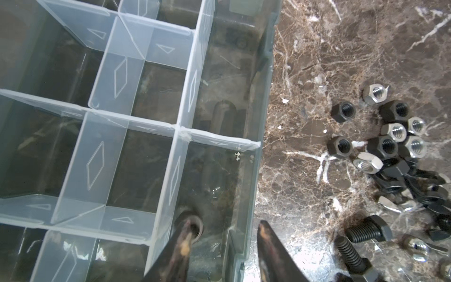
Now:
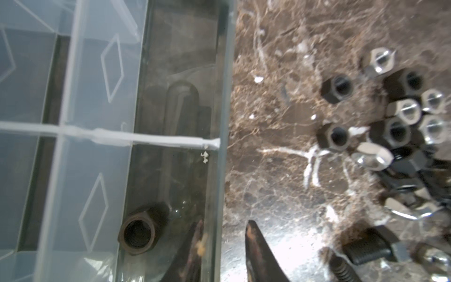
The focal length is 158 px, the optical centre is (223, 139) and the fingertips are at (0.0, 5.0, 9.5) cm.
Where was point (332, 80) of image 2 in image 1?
[340, 105]
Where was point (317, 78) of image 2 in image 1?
[328, 102]
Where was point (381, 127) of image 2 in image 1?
[376, 142]
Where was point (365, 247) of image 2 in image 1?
[362, 229]
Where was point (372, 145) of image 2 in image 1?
[369, 154]
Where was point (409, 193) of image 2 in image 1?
[397, 194]
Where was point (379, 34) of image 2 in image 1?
[377, 73]
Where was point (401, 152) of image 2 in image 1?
[391, 161]
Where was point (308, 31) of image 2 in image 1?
[323, 68]
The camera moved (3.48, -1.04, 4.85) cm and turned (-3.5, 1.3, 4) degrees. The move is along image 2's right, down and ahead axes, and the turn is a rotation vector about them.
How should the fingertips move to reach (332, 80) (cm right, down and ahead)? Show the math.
Same point in image 1: (340, 105)
Lens distortion: small
With the camera's turn undone = (340, 105) rotated by (3.5, -1.3, -4) degrees = (333, 87)
Disparity in y = 87 − 80 = 7 px, too small to triangulate
Depth by eye ≈ 13.1 cm
Right of the camera ≈ 9.0 cm
Down from the camera ≈ -4.6 cm
From the fingertips = (right, down, depth) − fingertips = (9.0, -4.6, 13.1) − (0.0, 5.0, 9.5) = (9.0, -9.6, 3.6) cm
Would the fingertips close on that exact spot? no
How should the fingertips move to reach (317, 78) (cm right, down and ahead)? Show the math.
Same point in image 1: (328, 102)
Lens distortion: small
With the camera's turn undone = (328, 102) rotated by (3.5, -1.3, -4) degrees = (322, 85)
Disparity in y = 85 − 78 = 7 px, too small to triangulate
Depth by eye ≈ 14.2 cm
Right of the camera ≈ 8.4 cm
Down from the camera ≈ -5.2 cm
From the fingertips = (right, down, depth) − fingertips = (8.4, -5.2, 14.2) − (0.0, 5.0, 9.5) = (8.4, -10.2, 4.7) cm
Would the fingertips close on that exact spot? no
